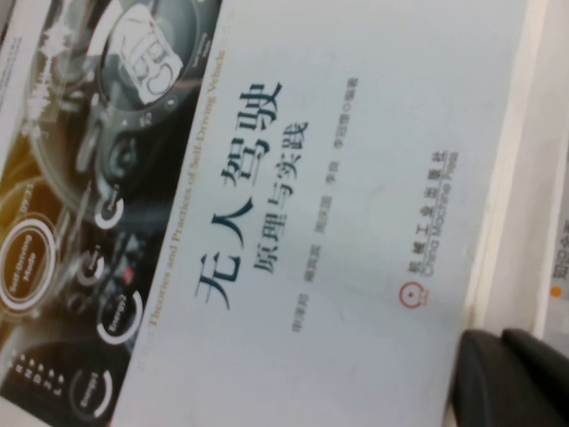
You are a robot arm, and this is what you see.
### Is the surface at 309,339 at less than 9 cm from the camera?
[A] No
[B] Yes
A

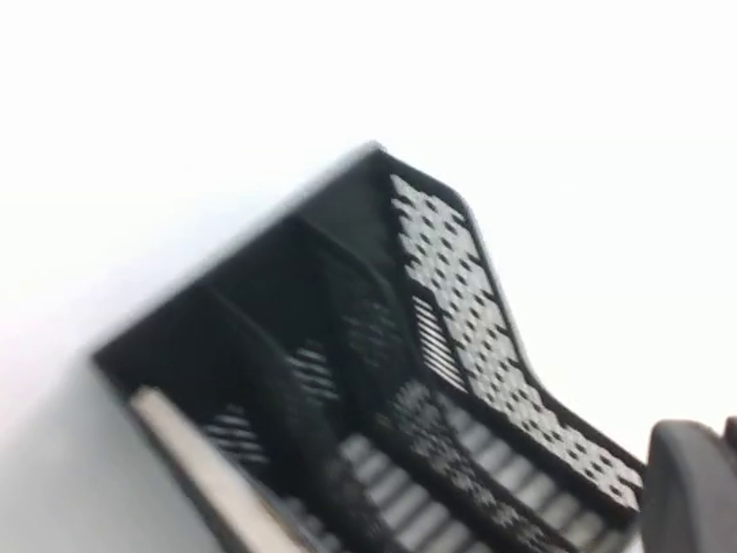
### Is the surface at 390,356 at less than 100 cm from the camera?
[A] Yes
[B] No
A

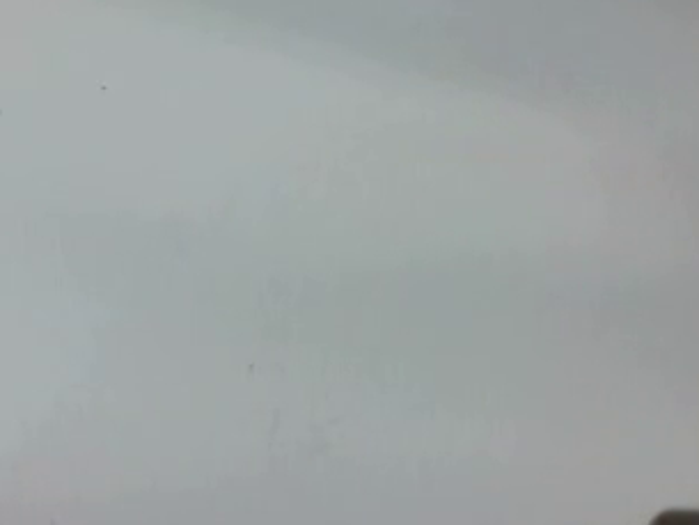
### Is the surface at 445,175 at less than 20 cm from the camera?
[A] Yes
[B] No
B

